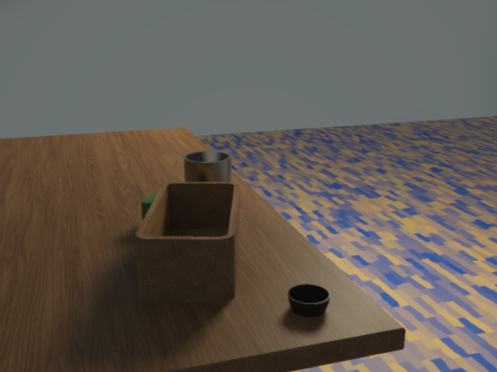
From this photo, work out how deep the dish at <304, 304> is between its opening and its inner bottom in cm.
2
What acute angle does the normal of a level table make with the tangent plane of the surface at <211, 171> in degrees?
0
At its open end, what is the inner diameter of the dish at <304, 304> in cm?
5
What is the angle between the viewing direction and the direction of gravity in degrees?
73
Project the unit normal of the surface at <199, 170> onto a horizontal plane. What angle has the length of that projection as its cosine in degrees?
0
